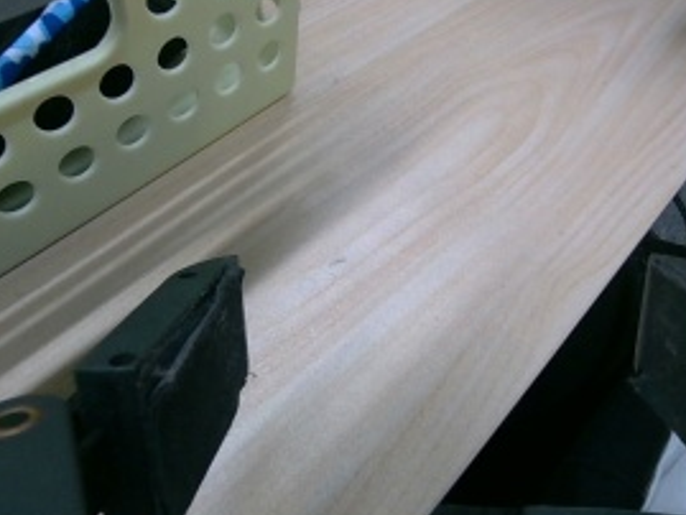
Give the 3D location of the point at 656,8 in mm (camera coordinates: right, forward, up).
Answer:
(142, 235, 113)

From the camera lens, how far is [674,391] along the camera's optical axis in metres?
0.079

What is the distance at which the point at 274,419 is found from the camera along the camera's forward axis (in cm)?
12.7

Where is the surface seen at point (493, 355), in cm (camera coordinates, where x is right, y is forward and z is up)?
(3.9, 13.9, -2.5)

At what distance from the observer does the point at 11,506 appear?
0.173 ft

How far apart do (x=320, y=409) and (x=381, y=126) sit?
0.094 meters

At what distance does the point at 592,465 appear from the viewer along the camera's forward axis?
0.667 ft

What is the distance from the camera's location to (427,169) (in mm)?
171

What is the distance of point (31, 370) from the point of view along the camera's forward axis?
0.426 ft

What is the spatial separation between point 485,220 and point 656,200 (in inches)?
2.41

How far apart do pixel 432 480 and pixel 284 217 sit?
0.079 meters

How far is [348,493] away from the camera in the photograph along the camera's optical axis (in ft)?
0.393

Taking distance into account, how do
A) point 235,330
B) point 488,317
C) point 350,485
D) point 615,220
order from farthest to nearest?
point 615,220 > point 488,317 > point 350,485 > point 235,330

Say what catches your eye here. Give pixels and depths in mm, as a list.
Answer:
- basket (87, 105): 124 mm

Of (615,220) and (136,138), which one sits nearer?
(136,138)

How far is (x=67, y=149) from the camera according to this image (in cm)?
12.8

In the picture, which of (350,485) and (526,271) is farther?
(526,271)

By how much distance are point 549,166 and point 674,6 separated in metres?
0.135
